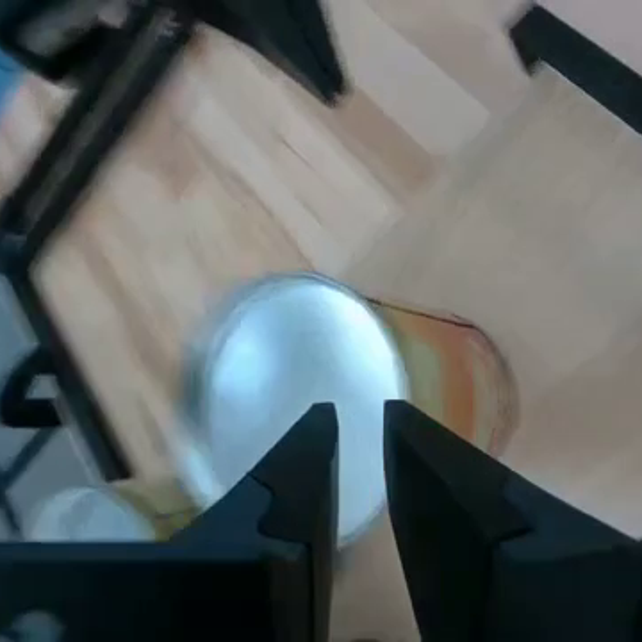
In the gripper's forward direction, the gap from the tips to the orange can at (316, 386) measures 2.4 cm.
